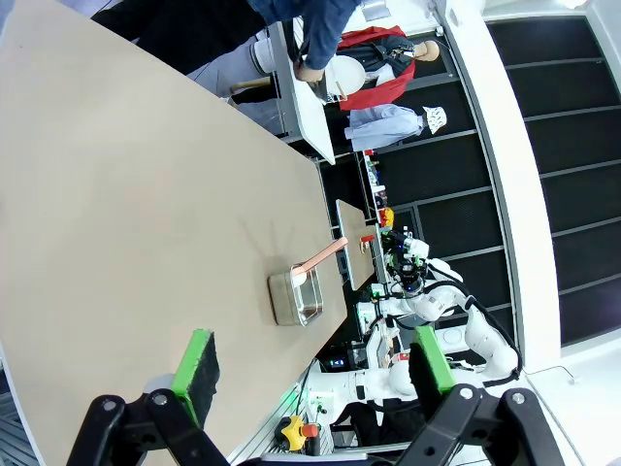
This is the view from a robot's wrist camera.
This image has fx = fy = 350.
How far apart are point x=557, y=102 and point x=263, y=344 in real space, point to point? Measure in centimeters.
About 490.8 centimeters apart.

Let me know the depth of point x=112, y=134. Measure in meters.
Close to 0.353 meters.

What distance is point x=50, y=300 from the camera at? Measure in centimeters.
Its depth is about 24.5 centimeters.

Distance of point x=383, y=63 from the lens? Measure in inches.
The camera is 94.0 inches from point x=383, y=63.

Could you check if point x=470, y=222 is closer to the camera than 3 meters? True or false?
false

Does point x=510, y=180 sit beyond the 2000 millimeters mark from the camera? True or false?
true

